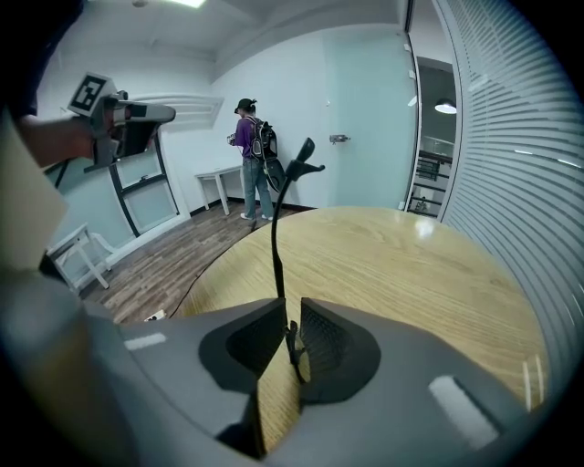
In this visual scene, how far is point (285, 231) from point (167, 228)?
9.362ft

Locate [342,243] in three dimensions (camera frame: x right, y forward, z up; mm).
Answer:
(85, 226, -17)

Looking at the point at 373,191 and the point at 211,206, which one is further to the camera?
the point at 211,206

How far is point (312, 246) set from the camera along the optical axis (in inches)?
9.00

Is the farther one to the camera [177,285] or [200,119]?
[200,119]

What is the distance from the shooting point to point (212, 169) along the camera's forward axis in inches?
93.02

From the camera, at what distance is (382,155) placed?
1150mm

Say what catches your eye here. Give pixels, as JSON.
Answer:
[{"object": "glasses", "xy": [277, 265]}]

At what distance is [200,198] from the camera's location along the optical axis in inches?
96.54

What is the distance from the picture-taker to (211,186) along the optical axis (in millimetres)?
2563

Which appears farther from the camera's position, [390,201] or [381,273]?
[390,201]

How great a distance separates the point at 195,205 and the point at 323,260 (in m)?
3.04

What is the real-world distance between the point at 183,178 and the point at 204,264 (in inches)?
75.44

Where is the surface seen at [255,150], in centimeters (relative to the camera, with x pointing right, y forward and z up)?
(-42.7, 140.2, 94.3)

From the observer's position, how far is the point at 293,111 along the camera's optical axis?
136.2cm

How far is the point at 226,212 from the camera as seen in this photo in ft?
7.35

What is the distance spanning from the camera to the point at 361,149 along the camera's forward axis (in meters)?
1.23

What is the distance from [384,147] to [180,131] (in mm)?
3113
